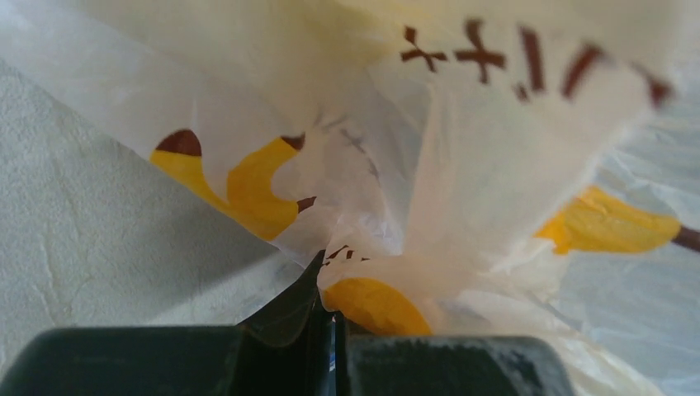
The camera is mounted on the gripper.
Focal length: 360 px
I need to know: is pixel (24, 179) over 60 millimeters from the camera?
yes
I need to know: is pixel (214, 297) over 58 millimeters from the camera?
yes
I need to know: is pixel (65, 309) over 300 millimeters from the camera?
no
I need to know: is pixel (193, 287) over 60 millimeters from the camera?
yes
I need to know: is pixel (31, 218) over 50 millimeters from the camera?
yes
I need to know: is pixel (67, 166) over 40 millimeters from the camera?
yes
Estimate the distance that separates pixel (67, 166) and pixel (31, 218). In millimetres, please.
17
Tell me if pixel (245, 266) is nearer to the camera than 300 millimeters.
yes
